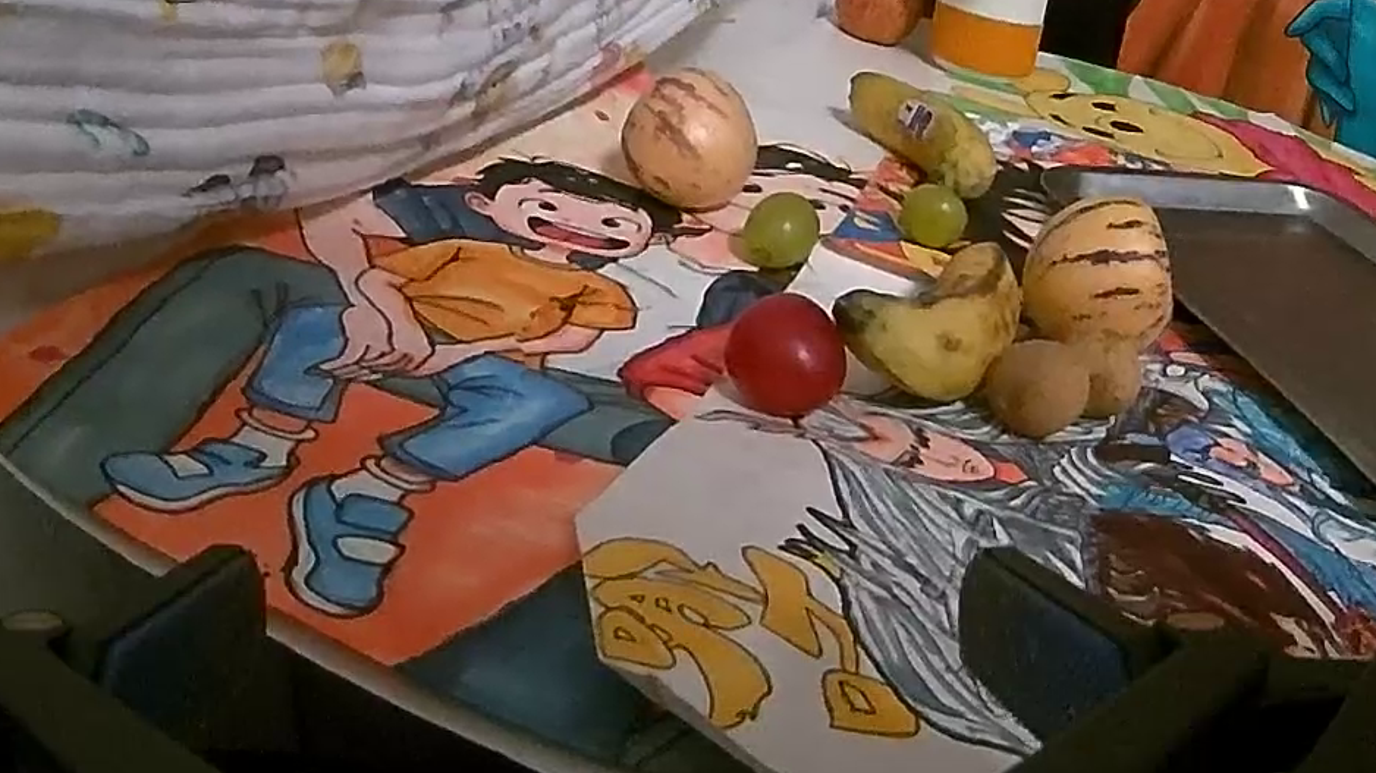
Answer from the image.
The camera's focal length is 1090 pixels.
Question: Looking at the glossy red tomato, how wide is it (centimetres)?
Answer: 3.0 centimeters

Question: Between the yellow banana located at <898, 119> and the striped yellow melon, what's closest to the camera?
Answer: the striped yellow melon

